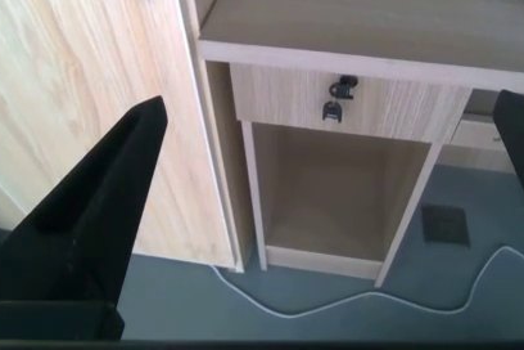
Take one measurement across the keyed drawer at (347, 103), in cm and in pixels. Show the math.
Real size ≈ 27.6 cm
Opposite edges: (234, 91), (460, 116)
Size in the image = √((460 − 234)² + (116 − 91)²) = 227 px
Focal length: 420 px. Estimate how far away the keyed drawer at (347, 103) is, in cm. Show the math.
Distance from the camera = focal length × real size / size in the image = 420 × 27.6 / 227 = 51.1 cm
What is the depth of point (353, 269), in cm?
91.3
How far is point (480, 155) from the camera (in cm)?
108.6
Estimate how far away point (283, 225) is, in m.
0.911
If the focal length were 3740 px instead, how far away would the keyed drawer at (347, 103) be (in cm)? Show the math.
Distance from the camera = focal length × real size / size in the image = 3740 × 27.6 / 227 = 454.7 cm
